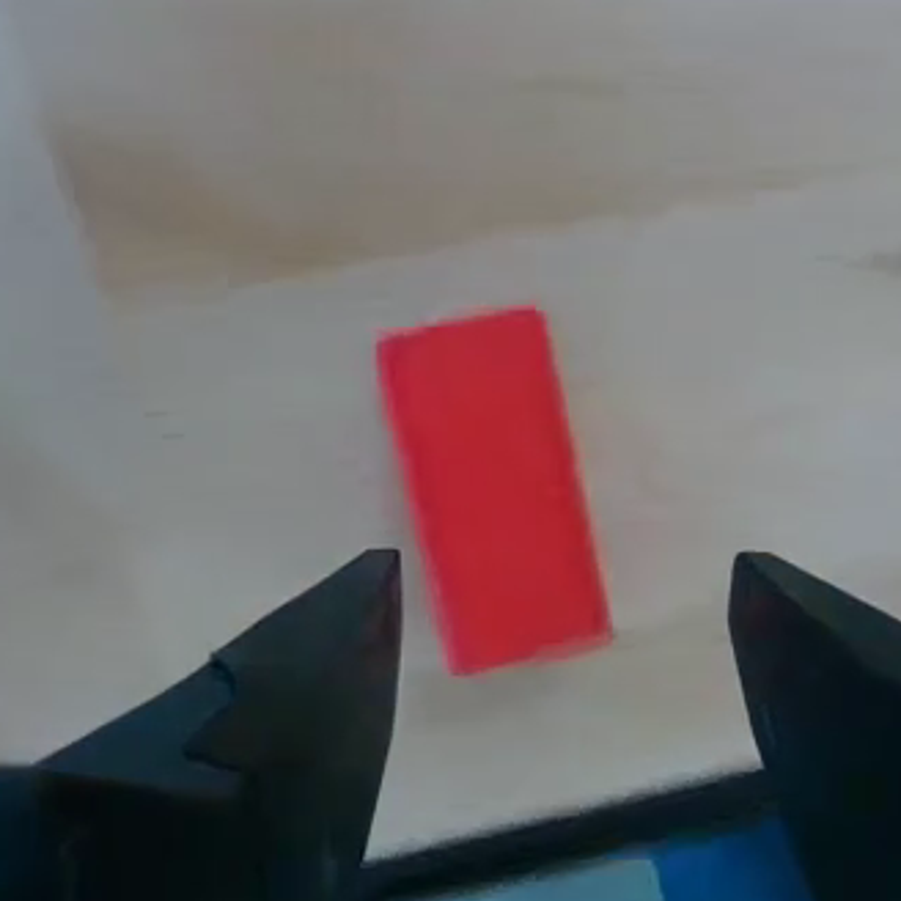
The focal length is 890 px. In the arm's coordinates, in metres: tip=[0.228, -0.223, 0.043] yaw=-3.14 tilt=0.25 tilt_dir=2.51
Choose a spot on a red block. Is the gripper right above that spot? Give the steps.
Red block: at (471, 377)
Spot straight below the gripper: (504, 429)
Offset right in the picture: about -0.005 m
Offset up in the picture: about 0.008 m
Picture right, in the arm's axes = (cos(yaw), sin(yaw)) = (cos(-3.14), sin(-3.14)) = (-1.000, -0.002)
Picture up, in the arm's axes = (-sin(yaw), cos(yaw)) = (0.002, -1.000)
Move = offset right * picture right + offset up * picture up = -0.005 * (-1.000, -0.002) + 0.008 * (0.002, -1.000) = (0.005, -0.008) m
Goal = tip + move = (0.228, -0.223) + (0.005, -0.008) = (0.233, -0.231) m
Distance to move = sqrt(0.005^2 + (-0.008)^2) = 0.009 m
Lined up (within 0.02 m)? 0.009 < 0.02, so yes
